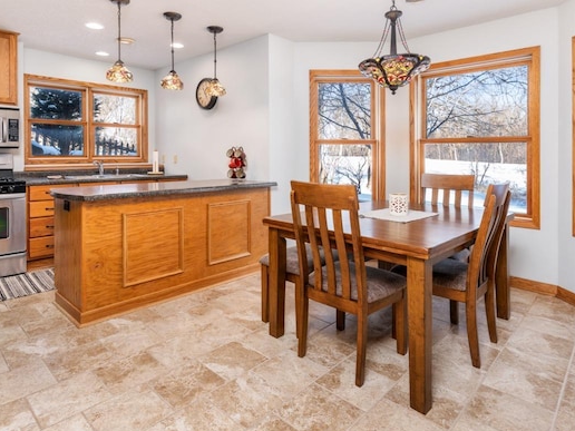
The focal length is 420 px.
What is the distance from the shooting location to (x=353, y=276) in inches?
89.4

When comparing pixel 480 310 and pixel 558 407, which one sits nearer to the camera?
pixel 558 407

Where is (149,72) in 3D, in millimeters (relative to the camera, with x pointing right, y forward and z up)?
(-1877, 5702, 1942)

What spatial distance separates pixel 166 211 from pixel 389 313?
71.6 inches

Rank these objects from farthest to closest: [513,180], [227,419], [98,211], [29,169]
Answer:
1. [29,169]
2. [513,180]
3. [98,211]
4. [227,419]

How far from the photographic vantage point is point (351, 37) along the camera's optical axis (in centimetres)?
428

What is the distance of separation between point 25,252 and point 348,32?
3785 millimetres

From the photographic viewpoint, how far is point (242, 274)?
397cm

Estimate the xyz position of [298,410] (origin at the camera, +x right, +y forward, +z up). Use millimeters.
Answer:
(46, 1890, -870)

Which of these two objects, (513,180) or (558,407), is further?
(513,180)

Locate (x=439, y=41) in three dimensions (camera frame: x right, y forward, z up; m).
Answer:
(1.44, 4.15, 1.66)

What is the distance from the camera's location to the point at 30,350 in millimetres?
2392

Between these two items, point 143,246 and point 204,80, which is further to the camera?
point 204,80

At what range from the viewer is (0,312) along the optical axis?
9.77 ft

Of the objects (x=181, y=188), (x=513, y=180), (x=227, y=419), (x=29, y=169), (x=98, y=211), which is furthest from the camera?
(x=29, y=169)

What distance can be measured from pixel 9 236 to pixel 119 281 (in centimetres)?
170

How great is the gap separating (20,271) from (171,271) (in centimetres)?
179

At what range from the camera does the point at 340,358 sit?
7.85 ft

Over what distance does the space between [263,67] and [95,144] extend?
259 cm

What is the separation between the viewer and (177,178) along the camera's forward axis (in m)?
5.18

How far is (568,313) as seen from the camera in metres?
3.20

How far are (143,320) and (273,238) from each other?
1153 millimetres

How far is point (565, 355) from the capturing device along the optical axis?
97.8 inches
